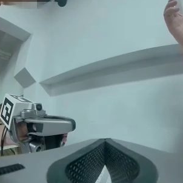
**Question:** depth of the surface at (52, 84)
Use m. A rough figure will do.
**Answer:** The depth is 1.15 m.

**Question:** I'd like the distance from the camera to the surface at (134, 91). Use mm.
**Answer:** Roughly 620 mm.

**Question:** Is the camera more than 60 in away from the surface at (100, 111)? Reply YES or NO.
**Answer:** NO

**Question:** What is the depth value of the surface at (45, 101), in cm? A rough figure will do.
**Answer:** About 105 cm from the camera.

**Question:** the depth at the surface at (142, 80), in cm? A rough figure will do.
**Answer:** I'd estimate 59 cm.

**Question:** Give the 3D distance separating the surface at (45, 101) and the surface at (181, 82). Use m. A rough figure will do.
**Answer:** The distance is about 1.32 m.

